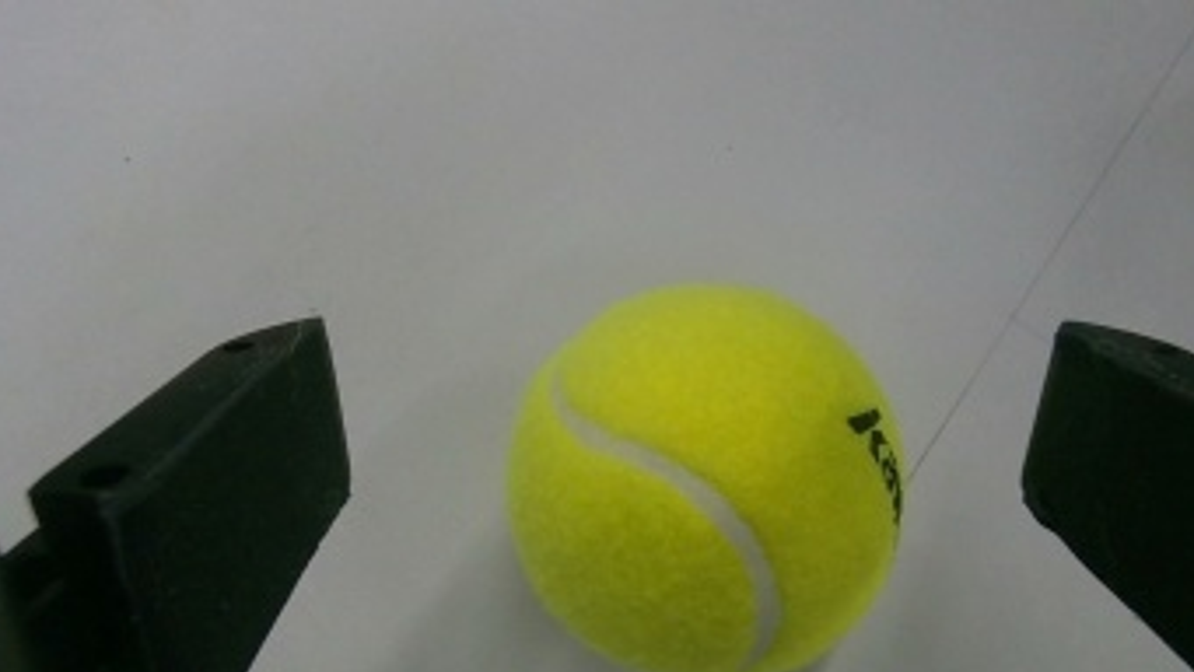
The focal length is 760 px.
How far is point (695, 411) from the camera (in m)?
0.099
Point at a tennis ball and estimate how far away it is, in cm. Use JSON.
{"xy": [705, 488], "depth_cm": 9.8}
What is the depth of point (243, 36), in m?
0.190
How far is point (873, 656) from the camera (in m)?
0.155
